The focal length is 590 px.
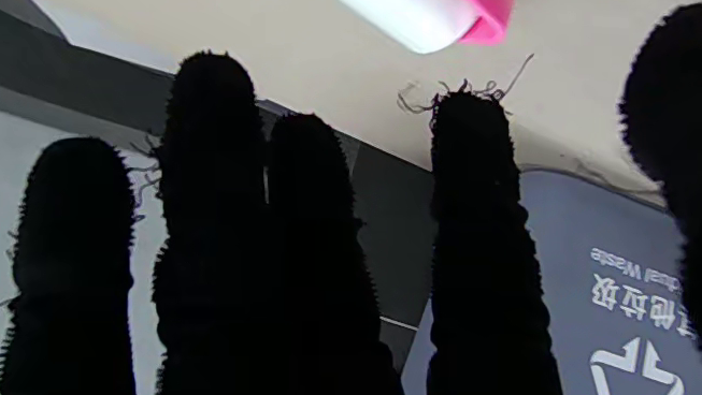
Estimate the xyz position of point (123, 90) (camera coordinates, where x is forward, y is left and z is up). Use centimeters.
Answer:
(55.9, 21.6, 10.3)

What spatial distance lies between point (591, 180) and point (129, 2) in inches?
13.74

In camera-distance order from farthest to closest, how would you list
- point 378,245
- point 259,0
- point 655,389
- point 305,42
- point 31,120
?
point 378,245 > point 31,120 > point 655,389 > point 305,42 > point 259,0

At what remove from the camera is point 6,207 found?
513mm

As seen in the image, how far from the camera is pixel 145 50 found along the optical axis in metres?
0.557

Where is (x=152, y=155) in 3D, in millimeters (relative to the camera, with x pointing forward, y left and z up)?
(560, 187, 41)

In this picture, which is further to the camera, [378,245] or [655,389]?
[378,245]

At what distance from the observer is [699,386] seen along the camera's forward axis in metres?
0.429

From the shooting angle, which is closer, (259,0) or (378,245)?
(259,0)

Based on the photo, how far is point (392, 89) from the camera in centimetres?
38.9

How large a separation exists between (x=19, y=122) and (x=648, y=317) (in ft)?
1.760

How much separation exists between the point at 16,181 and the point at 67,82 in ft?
0.326

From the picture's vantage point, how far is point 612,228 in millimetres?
426

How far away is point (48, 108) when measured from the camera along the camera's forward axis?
531 millimetres

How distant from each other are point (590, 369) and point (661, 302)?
0.077 meters

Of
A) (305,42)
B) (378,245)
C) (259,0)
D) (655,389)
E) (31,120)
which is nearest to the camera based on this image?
(259,0)

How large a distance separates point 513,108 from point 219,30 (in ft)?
0.648

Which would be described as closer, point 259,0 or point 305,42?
point 259,0

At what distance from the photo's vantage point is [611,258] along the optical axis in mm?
423

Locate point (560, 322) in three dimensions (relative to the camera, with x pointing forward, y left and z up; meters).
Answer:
(0.409, -0.144, -0.085)

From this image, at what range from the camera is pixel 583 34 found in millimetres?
245

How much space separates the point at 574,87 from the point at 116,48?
1.441ft

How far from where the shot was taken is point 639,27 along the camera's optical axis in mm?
226
